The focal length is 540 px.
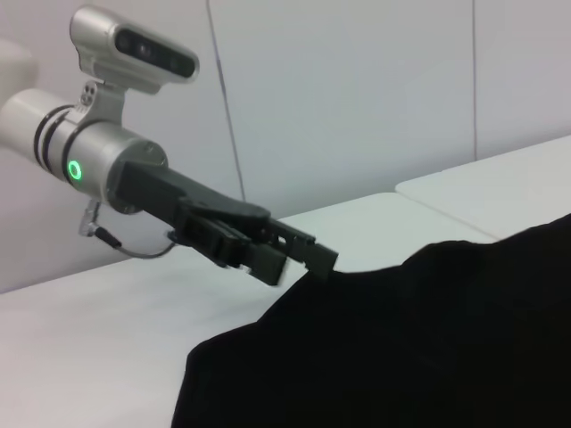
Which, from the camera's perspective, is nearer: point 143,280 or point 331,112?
point 143,280

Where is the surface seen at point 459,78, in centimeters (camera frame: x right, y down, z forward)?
(26.1, -21.3, 84.5)

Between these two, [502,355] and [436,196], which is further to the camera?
[436,196]

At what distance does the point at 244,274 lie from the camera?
0.621m

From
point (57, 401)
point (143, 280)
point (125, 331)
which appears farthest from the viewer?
point (143, 280)

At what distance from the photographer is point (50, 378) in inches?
18.96

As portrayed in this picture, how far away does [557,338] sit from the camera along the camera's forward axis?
41.8 cm

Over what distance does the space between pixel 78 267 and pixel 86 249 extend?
1.09 inches

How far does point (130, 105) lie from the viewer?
0.732 m

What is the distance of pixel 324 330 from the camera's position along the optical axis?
1.555 ft

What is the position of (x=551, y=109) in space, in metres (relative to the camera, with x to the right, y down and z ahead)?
(0.436, -0.178, 0.912)

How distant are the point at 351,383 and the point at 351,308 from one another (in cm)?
10.1

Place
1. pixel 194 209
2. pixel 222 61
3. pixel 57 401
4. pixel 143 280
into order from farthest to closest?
pixel 222 61, pixel 143 280, pixel 57 401, pixel 194 209

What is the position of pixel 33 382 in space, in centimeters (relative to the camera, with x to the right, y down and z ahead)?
(-22.6, 14.7, 47.9)

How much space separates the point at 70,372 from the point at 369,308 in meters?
0.274

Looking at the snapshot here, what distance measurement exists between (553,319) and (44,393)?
1.400 feet

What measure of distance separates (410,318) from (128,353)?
0.849 ft

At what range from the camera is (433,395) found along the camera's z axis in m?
0.381

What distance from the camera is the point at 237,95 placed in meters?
0.765

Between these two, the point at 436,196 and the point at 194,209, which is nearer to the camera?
the point at 194,209

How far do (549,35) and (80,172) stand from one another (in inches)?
29.94

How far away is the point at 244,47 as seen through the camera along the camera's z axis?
745 mm

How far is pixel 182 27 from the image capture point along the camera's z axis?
2.348 feet
